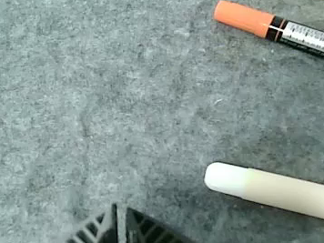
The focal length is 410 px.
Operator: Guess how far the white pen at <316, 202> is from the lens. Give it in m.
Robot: 0.149 m
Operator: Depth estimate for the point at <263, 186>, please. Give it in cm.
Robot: 15.3 cm
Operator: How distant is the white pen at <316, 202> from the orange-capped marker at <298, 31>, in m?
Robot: 0.074 m
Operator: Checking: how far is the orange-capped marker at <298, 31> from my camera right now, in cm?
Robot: 17.9 cm
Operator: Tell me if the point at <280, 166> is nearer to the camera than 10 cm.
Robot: no
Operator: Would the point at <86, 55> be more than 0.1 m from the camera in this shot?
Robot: yes
